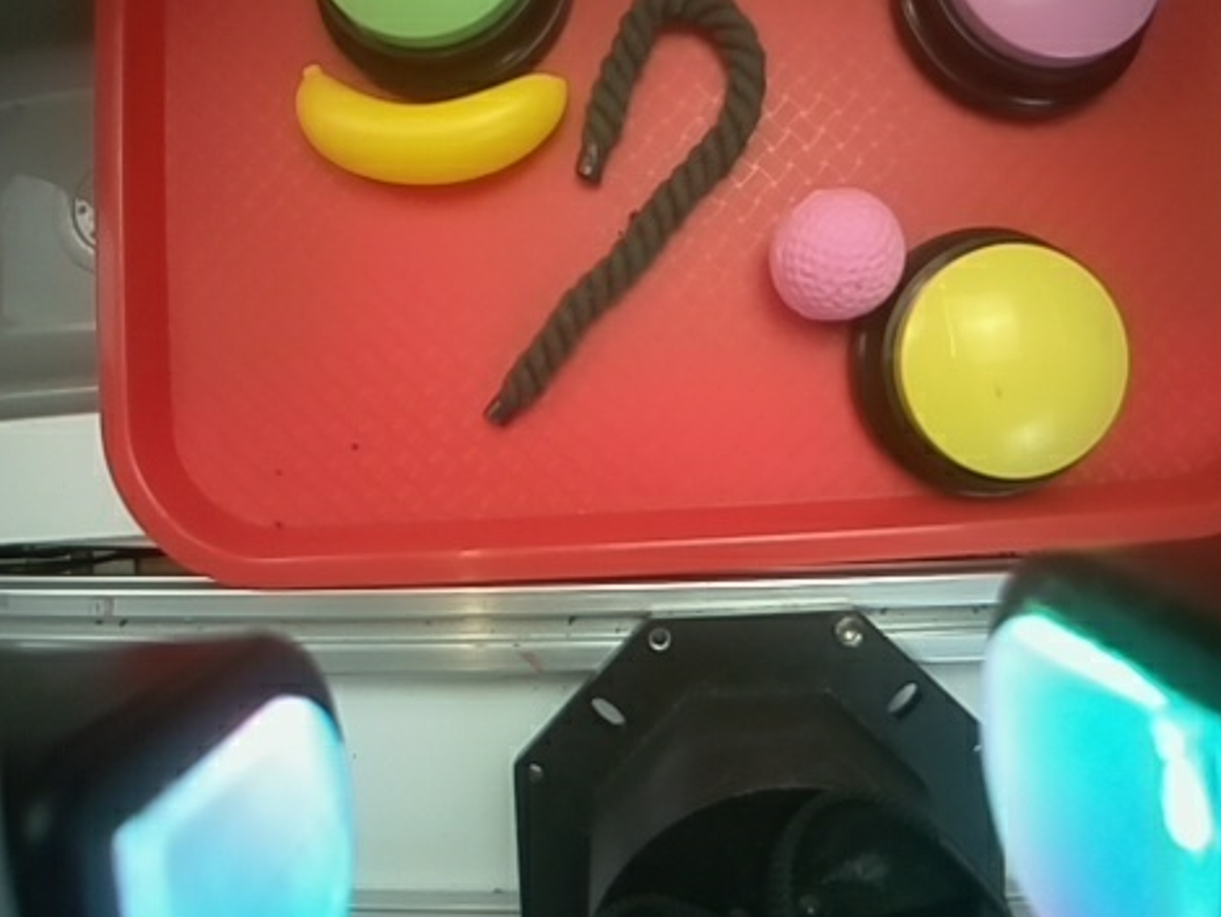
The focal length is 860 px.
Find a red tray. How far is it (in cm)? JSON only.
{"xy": [227, 427], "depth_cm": 28.5}
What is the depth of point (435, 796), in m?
0.283
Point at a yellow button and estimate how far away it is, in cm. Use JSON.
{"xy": [1011, 357], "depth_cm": 25.3}
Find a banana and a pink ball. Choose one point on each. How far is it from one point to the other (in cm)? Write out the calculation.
Banana: pixel (427, 131), depth ~ 26.2 cm
Pink ball: pixel (835, 250), depth ~ 25.4 cm
Gap across the image ~ 12.9 cm
Depth gap = 26.2 - 25.4 = 0.8 cm
Distance = sqrt(gap across the image**2 + depth gap**2) = sqrt(12.9**2 + 0.8**2) = 12.9 cm
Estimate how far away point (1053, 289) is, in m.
0.254
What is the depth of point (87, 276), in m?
0.291
